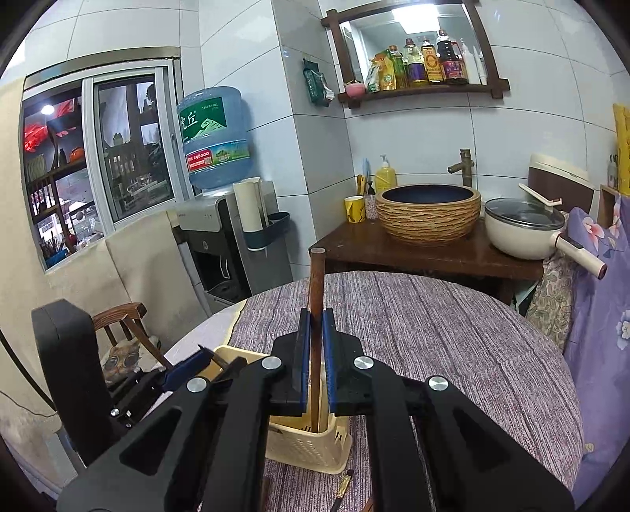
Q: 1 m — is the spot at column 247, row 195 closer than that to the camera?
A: Yes.
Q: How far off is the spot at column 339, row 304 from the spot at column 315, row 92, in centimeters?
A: That's roughly 75 cm.
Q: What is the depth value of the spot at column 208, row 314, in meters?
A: 1.07 m, roughly.
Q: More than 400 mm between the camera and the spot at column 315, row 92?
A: Yes.
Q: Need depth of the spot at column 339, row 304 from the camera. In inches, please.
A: 20 in or so.
